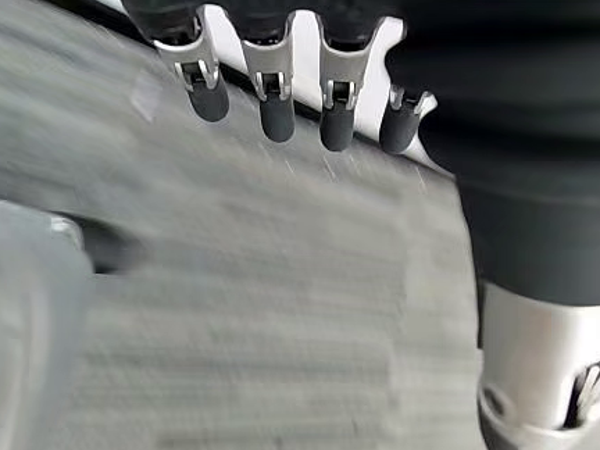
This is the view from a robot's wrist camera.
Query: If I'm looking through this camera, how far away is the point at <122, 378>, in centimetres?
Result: 55.5
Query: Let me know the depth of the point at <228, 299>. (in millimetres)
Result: 627
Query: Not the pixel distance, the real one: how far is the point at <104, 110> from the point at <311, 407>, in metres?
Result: 0.524
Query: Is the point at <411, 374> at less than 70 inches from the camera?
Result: yes
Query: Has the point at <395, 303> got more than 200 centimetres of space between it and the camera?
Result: no
